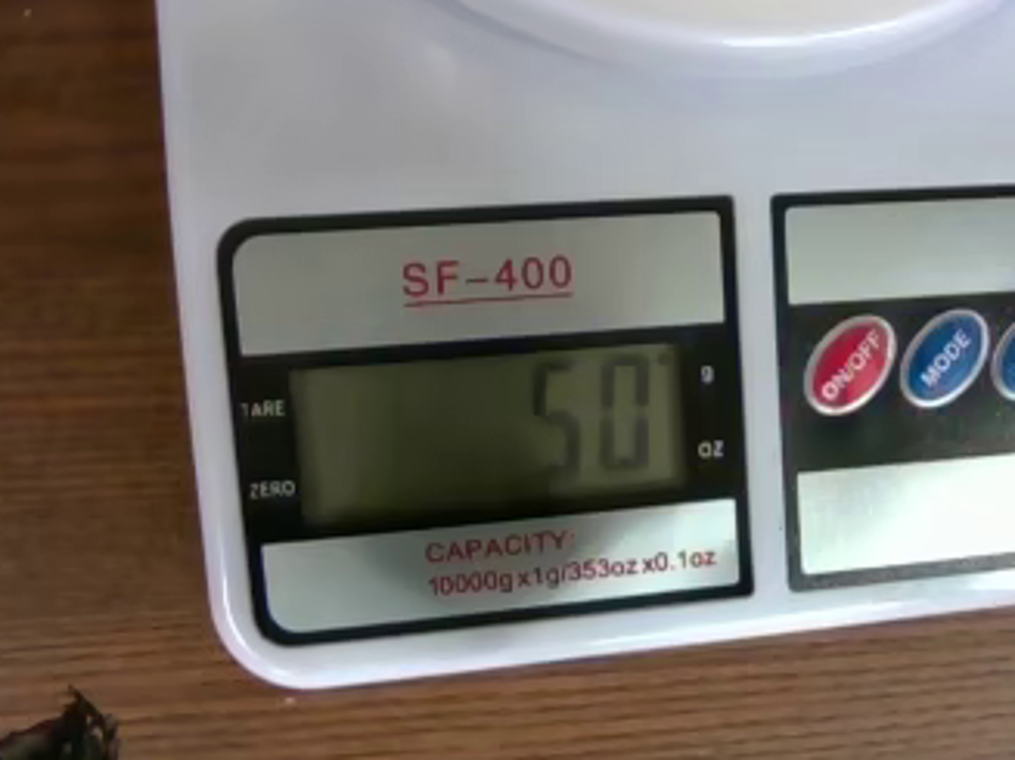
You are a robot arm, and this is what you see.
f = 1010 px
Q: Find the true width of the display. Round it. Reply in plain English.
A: The width of the display is 0.02 meters.
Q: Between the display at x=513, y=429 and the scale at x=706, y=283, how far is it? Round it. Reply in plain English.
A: The distance from the scale at x=706, y=283 to the display at x=513, y=429 is 0.03 meters.
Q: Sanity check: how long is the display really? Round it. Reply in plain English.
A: Along its longest axis, the display measures 0.05 meters.
